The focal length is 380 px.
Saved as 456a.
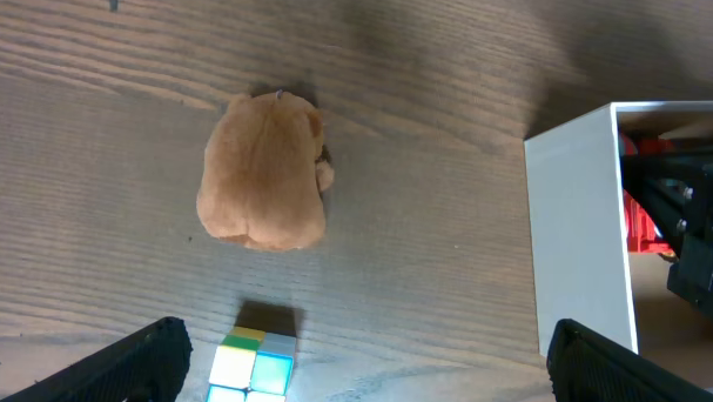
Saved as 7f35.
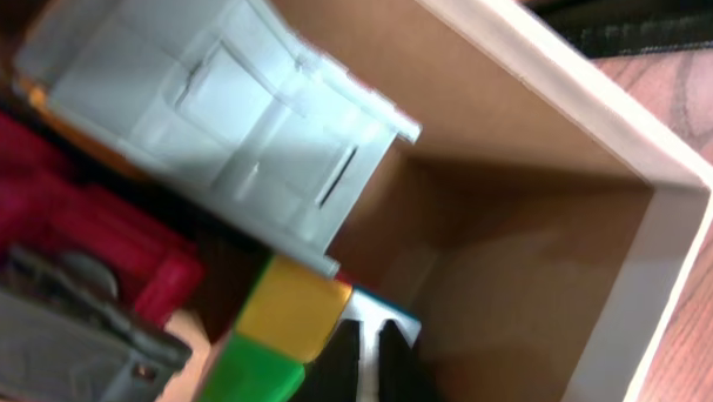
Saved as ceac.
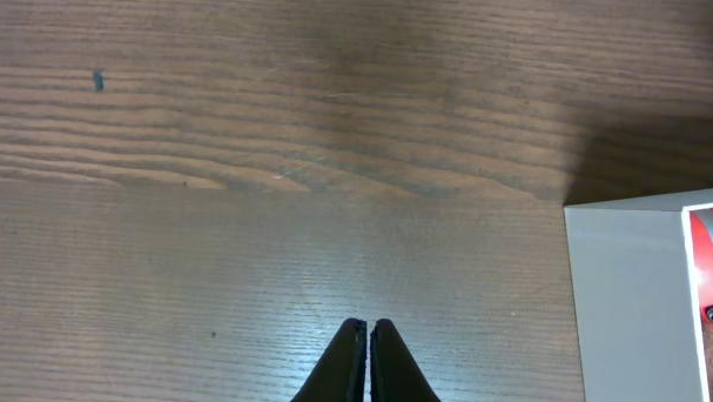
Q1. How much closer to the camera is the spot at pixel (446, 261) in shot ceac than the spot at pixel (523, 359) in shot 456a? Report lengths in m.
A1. 0.049

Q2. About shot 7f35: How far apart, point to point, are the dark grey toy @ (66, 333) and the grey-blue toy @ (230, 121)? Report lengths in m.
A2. 0.050

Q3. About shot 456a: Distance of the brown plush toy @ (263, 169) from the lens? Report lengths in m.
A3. 0.228

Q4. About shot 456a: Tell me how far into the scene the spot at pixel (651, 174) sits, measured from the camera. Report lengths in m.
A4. 0.237

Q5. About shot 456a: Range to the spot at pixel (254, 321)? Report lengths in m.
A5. 0.300

